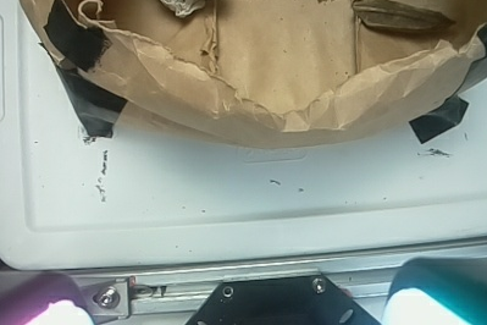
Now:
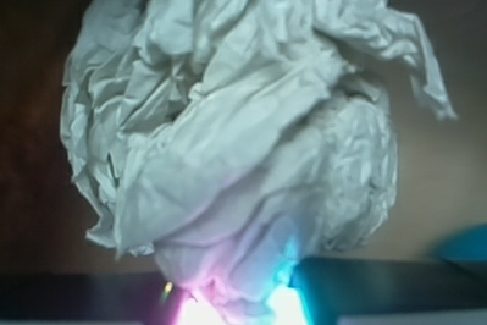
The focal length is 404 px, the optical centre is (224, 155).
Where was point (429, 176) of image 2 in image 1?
out of view
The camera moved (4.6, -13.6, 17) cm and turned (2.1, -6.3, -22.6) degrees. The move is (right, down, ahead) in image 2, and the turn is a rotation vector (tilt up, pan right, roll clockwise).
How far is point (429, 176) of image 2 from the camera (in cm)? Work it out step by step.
In image 1: out of view, so can't triangulate
Estimated depth ≈ 12.6 cm
